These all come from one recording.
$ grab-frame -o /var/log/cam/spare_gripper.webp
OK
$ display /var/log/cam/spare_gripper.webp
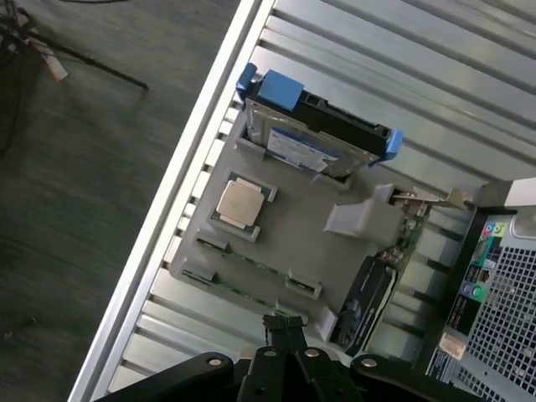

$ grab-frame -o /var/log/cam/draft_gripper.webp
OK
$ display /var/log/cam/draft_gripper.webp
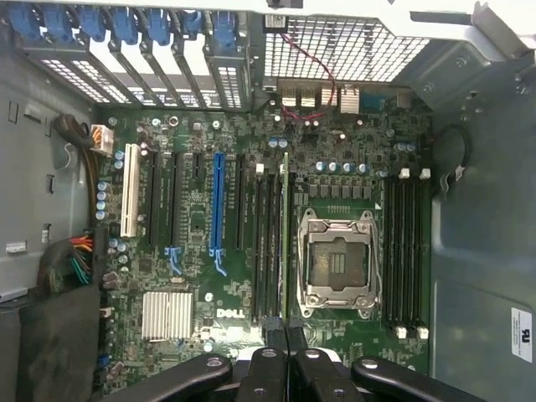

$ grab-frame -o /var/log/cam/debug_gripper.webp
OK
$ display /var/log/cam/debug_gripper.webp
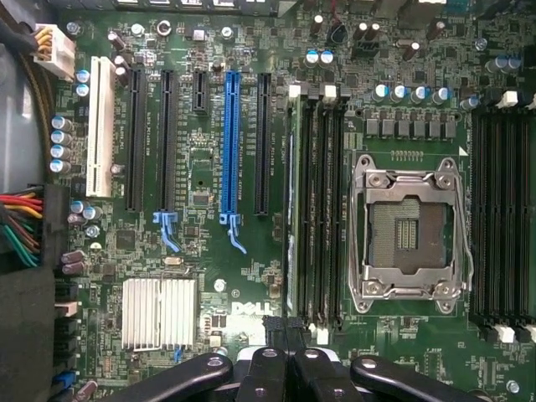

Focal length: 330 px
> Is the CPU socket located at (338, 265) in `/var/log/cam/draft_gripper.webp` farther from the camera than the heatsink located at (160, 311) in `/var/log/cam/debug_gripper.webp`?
yes
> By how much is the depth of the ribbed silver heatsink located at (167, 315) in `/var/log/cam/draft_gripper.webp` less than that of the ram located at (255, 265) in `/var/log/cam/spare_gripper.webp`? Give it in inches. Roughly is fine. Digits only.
2
